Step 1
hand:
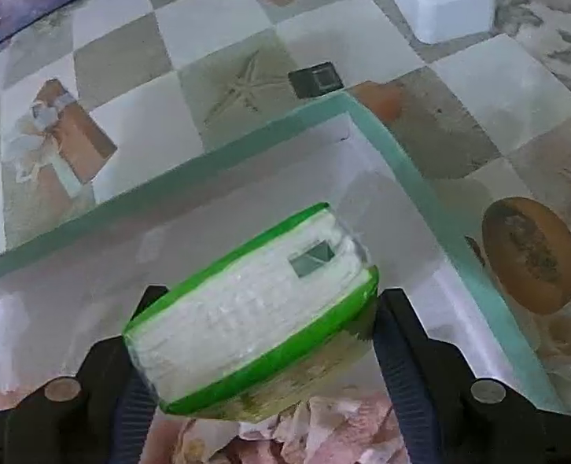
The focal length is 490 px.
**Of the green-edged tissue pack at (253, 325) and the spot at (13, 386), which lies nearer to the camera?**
The green-edged tissue pack at (253, 325), it seems.

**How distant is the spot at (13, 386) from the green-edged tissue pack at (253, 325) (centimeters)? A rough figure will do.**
It's about 18 cm.

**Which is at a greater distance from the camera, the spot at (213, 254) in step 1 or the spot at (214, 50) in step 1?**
The farther one is the spot at (214, 50) in step 1.

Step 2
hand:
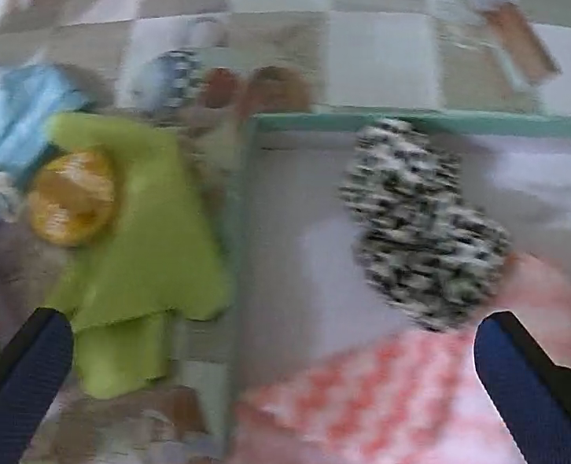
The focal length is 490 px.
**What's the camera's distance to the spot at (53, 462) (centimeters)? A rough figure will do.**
Maybe 20 cm.

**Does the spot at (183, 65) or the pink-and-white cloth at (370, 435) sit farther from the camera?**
The spot at (183, 65) is further.

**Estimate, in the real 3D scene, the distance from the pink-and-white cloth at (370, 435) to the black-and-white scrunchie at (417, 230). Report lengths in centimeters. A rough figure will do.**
It's about 9 cm.

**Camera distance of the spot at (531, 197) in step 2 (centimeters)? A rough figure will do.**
It's roughly 23 cm from the lens.

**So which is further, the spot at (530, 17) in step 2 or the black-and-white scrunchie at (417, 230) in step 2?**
The more distant is the spot at (530, 17) in step 2.

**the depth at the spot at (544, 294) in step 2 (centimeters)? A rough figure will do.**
17 cm or so.

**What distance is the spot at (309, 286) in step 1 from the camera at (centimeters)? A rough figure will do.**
9 cm from the camera.

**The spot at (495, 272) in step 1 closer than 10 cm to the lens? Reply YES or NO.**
NO

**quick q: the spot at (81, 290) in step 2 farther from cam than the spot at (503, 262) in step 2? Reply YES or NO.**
YES

